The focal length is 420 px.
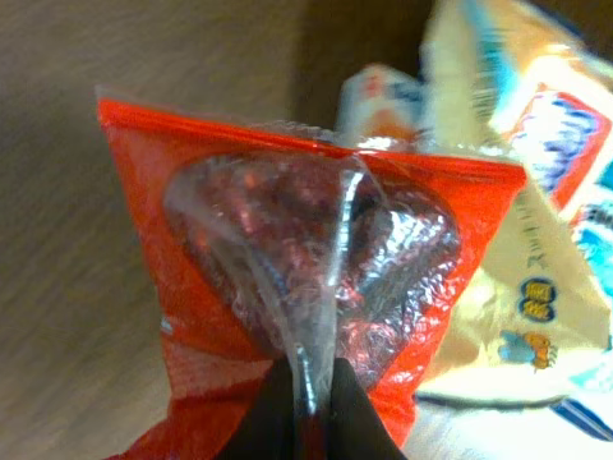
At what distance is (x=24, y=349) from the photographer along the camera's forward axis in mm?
179

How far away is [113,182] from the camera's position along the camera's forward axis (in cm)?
19.1

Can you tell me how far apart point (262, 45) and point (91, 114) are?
3.53 inches

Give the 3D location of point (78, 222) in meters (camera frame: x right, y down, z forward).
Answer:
(-0.103, -0.003, 0.187)

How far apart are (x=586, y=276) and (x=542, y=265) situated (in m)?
0.013

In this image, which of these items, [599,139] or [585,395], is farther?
[585,395]

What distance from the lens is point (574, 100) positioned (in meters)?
0.157

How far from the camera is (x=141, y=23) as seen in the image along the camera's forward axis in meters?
0.200

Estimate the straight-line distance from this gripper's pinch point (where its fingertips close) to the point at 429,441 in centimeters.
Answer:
15.4

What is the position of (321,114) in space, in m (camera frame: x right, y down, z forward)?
(0.008, -0.060, 0.214)

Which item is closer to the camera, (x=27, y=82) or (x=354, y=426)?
(x=354, y=426)

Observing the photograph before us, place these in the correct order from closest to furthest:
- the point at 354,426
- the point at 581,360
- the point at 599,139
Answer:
the point at 354,426 → the point at 581,360 → the point at 599,139

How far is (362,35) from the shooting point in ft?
0.732

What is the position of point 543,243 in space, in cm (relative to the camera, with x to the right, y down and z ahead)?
(8.1, 0.5, 14.1)

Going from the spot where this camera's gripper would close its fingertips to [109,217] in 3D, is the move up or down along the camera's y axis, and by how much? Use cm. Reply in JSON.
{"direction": "up", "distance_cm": 4.0}

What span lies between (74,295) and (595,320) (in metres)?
0.203

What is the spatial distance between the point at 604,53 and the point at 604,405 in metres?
0.216

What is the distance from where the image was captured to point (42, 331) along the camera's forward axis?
18.0 cm

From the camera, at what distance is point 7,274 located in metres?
0.179

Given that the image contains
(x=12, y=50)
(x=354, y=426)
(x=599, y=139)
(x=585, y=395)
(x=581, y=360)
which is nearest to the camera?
(x=354, y=426)

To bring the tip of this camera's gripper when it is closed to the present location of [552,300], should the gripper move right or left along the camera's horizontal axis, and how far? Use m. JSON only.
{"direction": "right", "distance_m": 0.083}

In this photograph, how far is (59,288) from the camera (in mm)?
183

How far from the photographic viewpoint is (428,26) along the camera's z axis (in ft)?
0.762

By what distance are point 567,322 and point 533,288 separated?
15 mm

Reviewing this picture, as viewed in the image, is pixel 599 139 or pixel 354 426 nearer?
pixel 354 426

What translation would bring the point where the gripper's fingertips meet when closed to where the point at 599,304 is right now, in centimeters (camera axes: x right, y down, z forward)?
(9.4, -1.0, 3.7)

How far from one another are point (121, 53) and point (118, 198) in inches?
2.76
